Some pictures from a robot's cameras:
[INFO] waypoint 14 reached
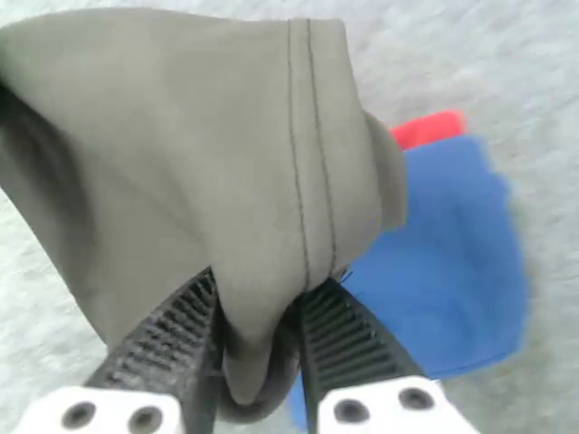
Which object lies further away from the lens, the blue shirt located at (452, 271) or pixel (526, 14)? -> pixel (526, 14)
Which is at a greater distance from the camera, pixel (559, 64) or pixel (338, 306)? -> pixel (559, 64)
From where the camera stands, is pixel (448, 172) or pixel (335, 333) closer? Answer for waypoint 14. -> pixel (335, 333)
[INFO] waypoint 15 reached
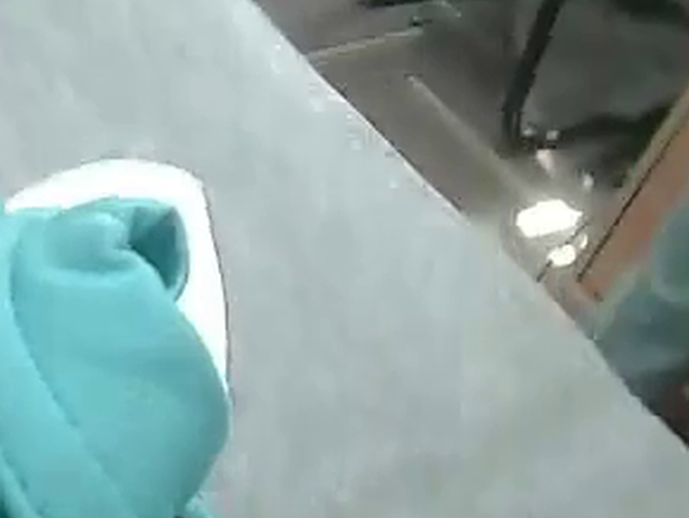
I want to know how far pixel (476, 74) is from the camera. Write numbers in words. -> eighty-four inches
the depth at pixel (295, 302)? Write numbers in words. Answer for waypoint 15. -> twenty inches
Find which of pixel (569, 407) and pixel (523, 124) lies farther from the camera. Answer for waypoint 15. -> pixel (523, 124)
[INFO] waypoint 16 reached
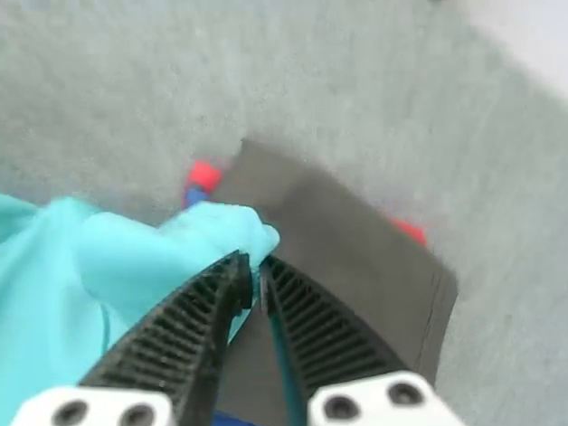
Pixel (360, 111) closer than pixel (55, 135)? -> no
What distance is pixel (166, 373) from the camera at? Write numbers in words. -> three inches
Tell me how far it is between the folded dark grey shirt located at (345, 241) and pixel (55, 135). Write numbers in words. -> eight inches
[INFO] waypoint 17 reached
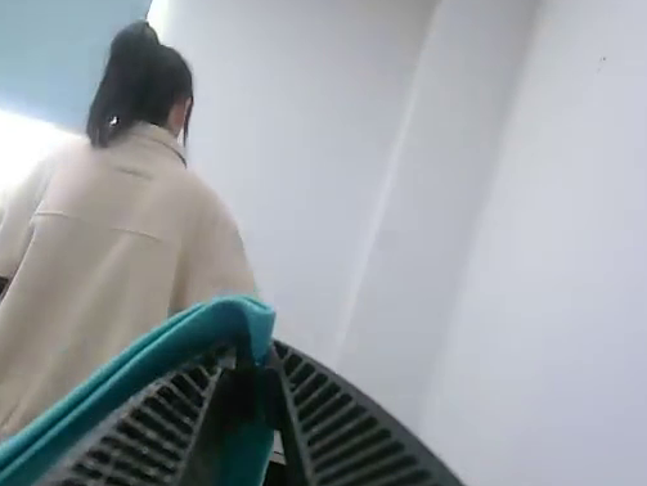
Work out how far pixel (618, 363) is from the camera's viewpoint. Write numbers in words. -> thirty-six inches
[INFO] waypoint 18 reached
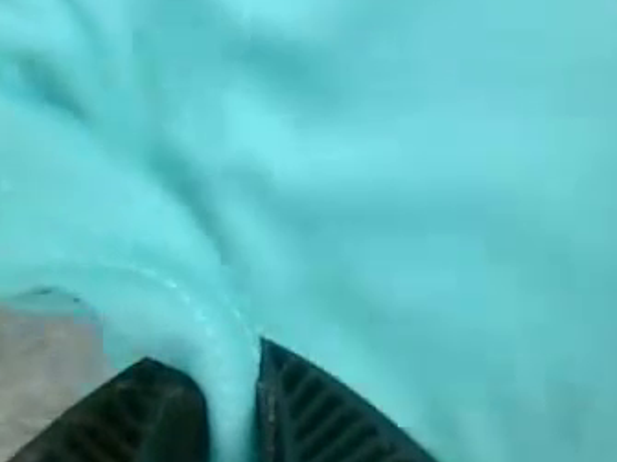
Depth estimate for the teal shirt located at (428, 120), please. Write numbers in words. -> five inches
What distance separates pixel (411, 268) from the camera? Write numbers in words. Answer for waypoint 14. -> nine inches
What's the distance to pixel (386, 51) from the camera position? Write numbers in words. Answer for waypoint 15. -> eighty-four inches
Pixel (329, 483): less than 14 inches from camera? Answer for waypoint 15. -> no
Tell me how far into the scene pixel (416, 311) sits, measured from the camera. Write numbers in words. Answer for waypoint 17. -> sixty-seven inches
